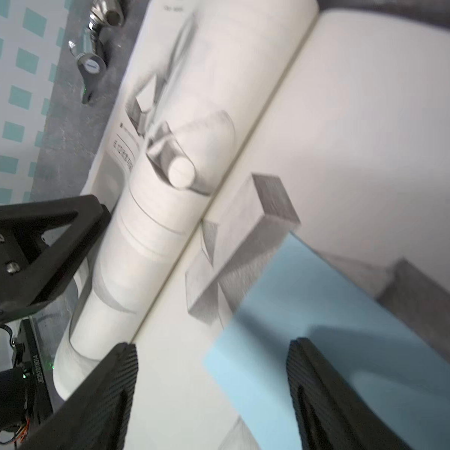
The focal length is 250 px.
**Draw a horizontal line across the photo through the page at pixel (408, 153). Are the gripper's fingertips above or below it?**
below

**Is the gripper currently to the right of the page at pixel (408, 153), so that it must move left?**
no

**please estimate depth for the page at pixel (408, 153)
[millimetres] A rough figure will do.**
about 81 mm

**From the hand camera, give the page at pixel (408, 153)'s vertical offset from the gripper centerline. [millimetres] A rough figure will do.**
69 mm up

